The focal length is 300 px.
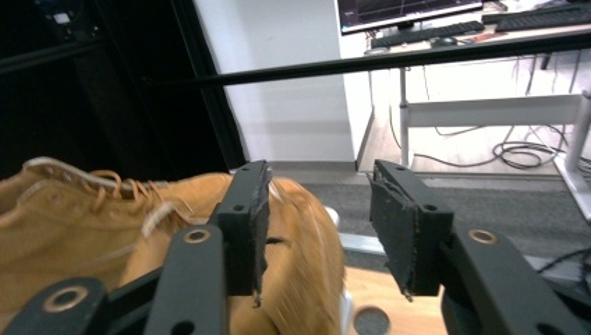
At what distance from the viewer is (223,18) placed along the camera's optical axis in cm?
156.5

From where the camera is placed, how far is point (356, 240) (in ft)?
4.509

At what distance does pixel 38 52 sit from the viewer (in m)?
1.045

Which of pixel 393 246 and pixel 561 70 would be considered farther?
pixel 561 70

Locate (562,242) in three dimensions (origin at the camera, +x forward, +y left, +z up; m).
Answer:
(1.145, -1.019, -0.286)

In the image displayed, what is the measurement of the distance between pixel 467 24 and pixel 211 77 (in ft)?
3.512

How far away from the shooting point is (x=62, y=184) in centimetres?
24.9

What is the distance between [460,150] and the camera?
1.789 meters

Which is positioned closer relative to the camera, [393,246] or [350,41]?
[393,246]

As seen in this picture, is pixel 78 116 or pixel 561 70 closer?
pixel 78 116

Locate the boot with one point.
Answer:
[293, 244]

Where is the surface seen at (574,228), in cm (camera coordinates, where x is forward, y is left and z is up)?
(118.5, -110.3, -24.1)

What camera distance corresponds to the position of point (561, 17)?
107.6 centimetres

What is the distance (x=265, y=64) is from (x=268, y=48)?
0.298ft

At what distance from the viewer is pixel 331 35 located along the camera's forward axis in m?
1.443

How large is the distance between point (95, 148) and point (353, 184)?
1277 millimetres

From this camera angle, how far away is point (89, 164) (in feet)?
4.186

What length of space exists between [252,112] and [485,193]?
1.322m
